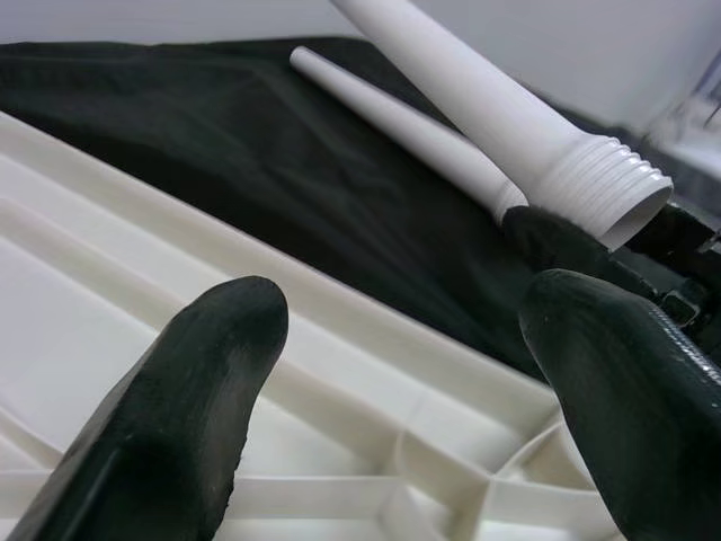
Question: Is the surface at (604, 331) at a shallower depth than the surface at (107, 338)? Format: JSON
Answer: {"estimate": true}

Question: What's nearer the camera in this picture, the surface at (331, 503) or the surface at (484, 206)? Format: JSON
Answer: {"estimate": "surface at (331, 503)"}

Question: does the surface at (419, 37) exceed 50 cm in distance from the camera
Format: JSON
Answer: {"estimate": false}

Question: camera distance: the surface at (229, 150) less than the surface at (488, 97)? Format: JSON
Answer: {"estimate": false}

